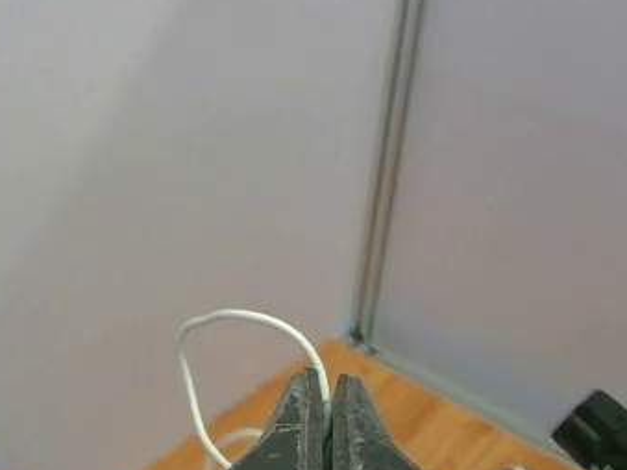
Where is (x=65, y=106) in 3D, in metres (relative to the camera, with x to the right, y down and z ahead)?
(-0.208, -0.107, 0.687)

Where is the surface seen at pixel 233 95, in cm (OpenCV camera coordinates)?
(-8.3, -14.5, 85.4)

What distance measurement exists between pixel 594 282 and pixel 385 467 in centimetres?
98.2

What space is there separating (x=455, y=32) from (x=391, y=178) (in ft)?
0.739

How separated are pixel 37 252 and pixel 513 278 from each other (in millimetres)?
638

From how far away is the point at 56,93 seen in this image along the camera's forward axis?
676 mm

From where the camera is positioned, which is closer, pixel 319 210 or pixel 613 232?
pixel 613 232

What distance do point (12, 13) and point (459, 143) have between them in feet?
2.022

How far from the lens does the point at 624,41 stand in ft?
2.944

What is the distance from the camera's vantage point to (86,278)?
0.773m

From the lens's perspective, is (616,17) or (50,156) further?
(616,17)

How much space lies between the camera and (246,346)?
3.433ft

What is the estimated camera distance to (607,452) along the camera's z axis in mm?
730

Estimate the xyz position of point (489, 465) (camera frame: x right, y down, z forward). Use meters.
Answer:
(0.228, 0.299, 1.014)

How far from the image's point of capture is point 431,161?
1103mm

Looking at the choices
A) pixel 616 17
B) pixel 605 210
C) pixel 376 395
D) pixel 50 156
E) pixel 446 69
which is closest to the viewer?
pixel 50 156

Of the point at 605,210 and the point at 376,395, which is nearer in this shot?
the point at 605,210

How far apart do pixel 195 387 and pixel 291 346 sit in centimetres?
20.0

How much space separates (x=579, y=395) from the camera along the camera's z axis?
3.532ft

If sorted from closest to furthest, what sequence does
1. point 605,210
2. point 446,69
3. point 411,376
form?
1. point 605,210
2. point 446,69
3. point 411,376

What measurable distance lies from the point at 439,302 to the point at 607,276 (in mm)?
260

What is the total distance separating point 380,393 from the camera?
1.127 m

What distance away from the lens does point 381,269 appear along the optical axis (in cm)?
122.1
